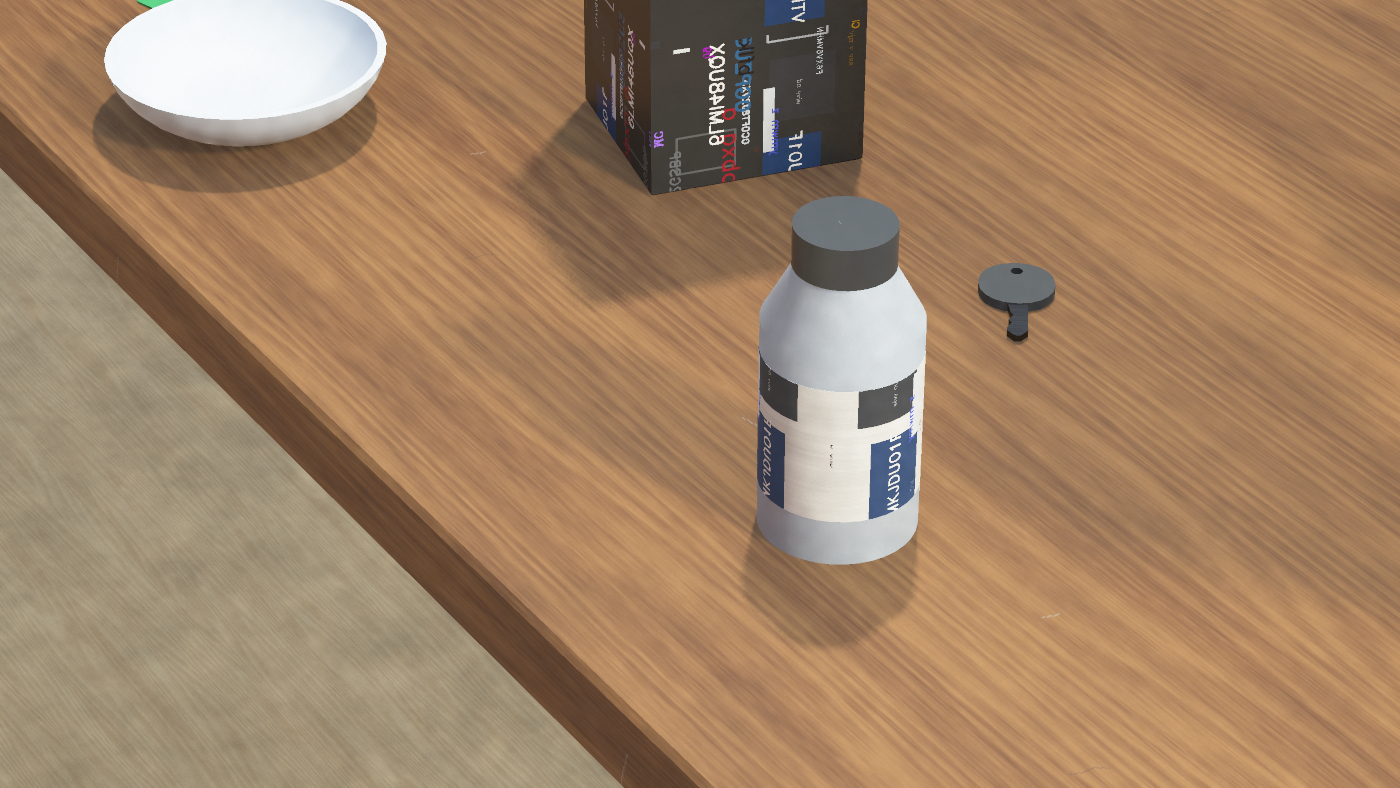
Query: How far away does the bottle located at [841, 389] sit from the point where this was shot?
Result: About 100 cm
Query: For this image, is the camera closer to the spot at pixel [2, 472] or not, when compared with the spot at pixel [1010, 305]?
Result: No
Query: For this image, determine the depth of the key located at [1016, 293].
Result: About 115 cm
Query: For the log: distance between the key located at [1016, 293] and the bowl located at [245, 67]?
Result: About 30 cm
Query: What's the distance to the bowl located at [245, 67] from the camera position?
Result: About 127 cm
